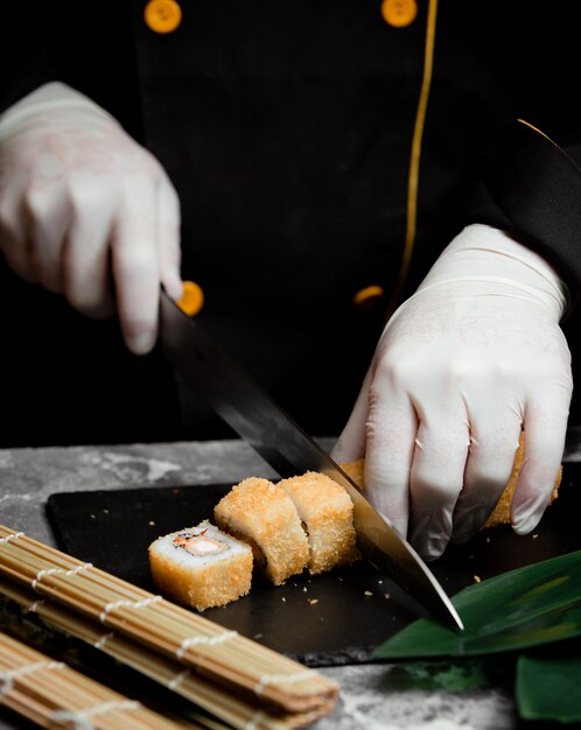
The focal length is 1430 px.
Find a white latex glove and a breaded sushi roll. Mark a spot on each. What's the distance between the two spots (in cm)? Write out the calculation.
White latex glove: pixel (467, 393), depth ~ 67.4 cm
Breaded sushi roll: pixel (265, 526), depth ~ 65.3 cm
Gap in the image plane ~ 11.2 cm
Depth gap = 67.4 - 65.3 = 2.1 cm
Total distance = sqrt(gap in the image plane**2 + depth gap**2) = sqrt(11.2**2 + 2.1**2) = 11.4 cm
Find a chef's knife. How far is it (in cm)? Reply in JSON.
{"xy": [291, 450], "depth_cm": 71.8}
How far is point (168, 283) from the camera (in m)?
0.809
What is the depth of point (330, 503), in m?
0.664
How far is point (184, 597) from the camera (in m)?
0.636
